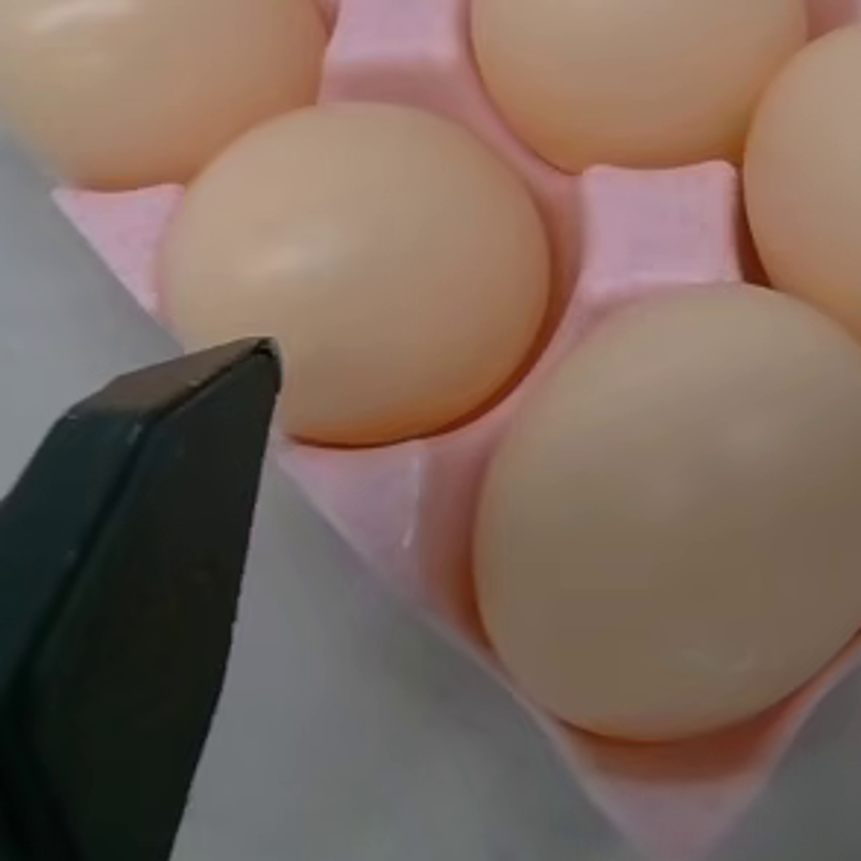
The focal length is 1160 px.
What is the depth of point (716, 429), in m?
0.098
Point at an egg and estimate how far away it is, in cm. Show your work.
Pixel: (692, 493)
Endpoints: (586, 726), (798, 302)
Span in the image = √((798 − 586)² + (726 − 302)²) = 474 px
Physical span ≈ 4.3 cm
Distance = focal length × physical span / span in the image = 1160 × 4.3 / 474 = 10.5 cm
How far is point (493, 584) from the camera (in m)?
0.105
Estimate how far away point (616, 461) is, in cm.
9.9
